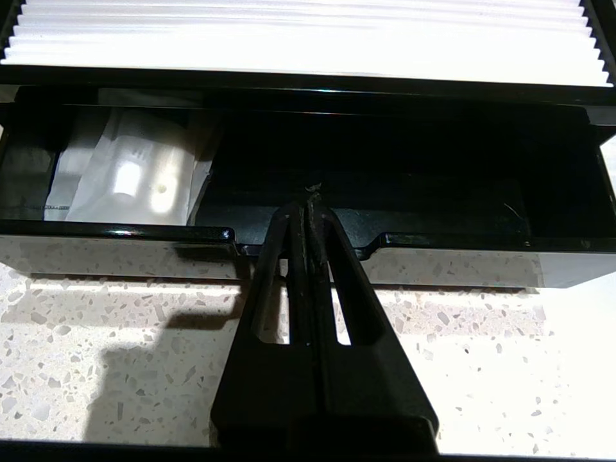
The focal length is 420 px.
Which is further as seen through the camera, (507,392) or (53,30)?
(507,392)

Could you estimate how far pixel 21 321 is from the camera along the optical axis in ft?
0.507

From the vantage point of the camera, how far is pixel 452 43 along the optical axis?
0.142 meters

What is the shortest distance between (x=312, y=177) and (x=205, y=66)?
69 mm

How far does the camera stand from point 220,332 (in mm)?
163

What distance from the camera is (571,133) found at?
151mm

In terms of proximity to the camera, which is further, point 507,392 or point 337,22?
point 507,392

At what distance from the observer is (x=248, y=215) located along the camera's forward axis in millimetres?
171

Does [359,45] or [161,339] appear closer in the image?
[359,45]

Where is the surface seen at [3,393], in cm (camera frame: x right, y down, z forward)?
(-11.4, 6.1, 14.4)

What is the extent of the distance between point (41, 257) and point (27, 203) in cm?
2.4

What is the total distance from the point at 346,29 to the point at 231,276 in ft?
0.312

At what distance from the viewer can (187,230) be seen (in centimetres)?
12.2

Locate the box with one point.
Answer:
(307,83)

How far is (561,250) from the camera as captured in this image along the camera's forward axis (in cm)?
13.6

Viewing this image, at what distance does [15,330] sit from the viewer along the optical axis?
0.153 meters

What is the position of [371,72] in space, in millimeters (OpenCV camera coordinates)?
(20, -50, 134)

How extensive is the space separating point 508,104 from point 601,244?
52mm
